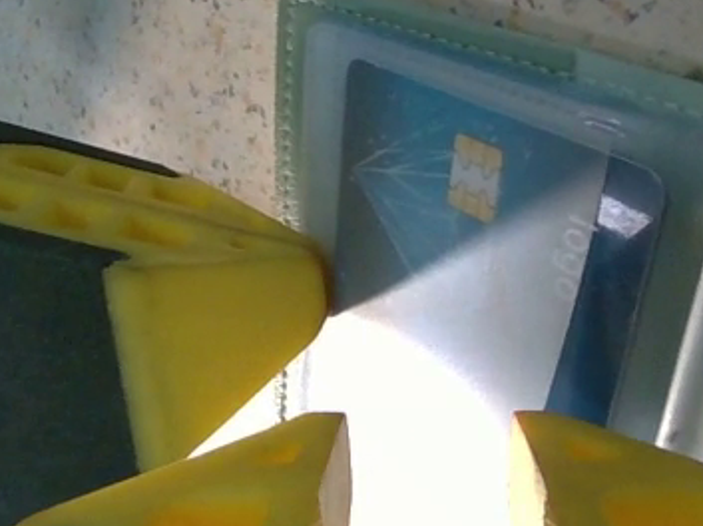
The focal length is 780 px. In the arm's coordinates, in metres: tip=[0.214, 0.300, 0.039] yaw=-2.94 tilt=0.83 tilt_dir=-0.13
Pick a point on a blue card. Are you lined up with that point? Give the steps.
Blue card: at (465, 204)
Spot straight below the gripper: (534, 390)
Error right in the picture ≈ -0.011 m
Error up in the picture ≈ 0.024 m
Picture right, in the arm's axes = (cos(yaw), sin(yaw)) = (cos(-2.94), sin(-2.94)) = (-0.980, -0.200)
Picture up, in the arm's axes = (-sin(yaw), cos(yaw)) = (0.200, -0.980)
Move = error right × picture right + error up × picture up = -0.011 × (-0.980, -0.200) + 0.024 × (0.200, -0.980) = (0.016, -0.021) m
New position = tip + move = (0.214, 0.300) + (0.016, -0.021) = (0.230, 0.279) m
Length of the move = √(0.016² + (-0.021)²) = 0.026 m
Lined up (within 0.02 m)? 0.026 ≥ 0.02, so no
